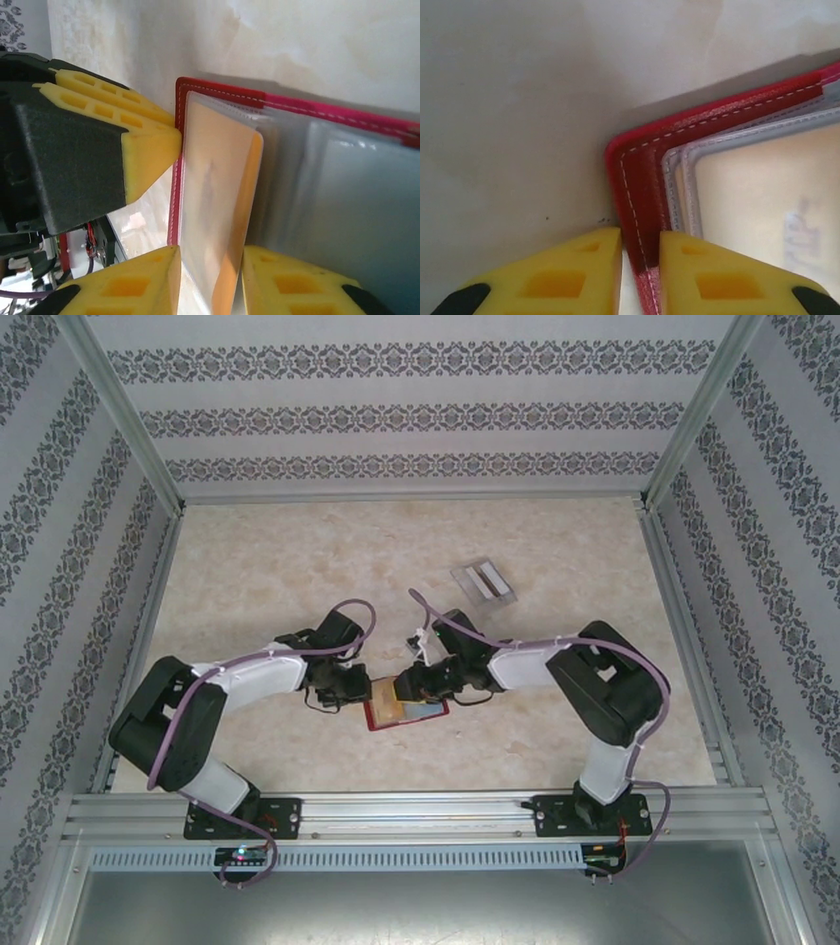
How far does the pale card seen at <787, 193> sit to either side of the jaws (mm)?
Right 38 mm
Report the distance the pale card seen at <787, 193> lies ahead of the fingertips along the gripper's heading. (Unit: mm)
9 mm
